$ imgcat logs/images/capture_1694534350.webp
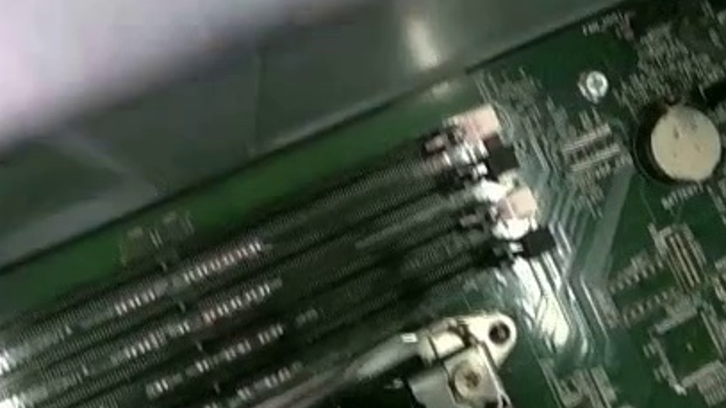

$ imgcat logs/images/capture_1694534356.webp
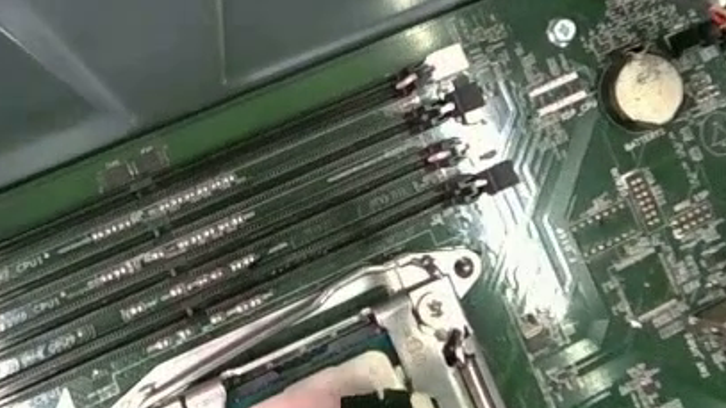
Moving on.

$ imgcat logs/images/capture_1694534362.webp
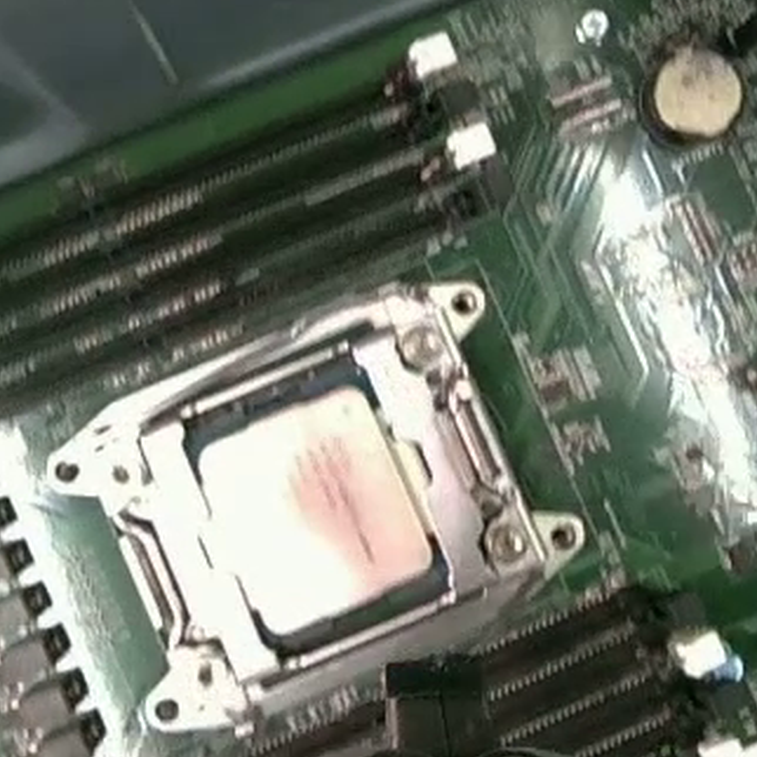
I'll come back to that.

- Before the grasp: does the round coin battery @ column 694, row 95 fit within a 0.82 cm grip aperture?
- no
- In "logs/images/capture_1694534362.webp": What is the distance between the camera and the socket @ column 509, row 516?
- around 20.1 cm
